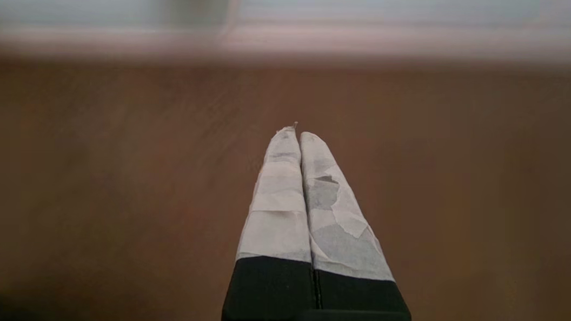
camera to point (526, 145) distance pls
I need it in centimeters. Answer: 104.8 cm
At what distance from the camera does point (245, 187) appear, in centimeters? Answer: 76.8 cm
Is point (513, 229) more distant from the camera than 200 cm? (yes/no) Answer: no
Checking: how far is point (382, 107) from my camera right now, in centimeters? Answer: 90.9 cm
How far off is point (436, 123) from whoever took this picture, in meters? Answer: 0.962 m
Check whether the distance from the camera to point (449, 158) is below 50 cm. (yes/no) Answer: no
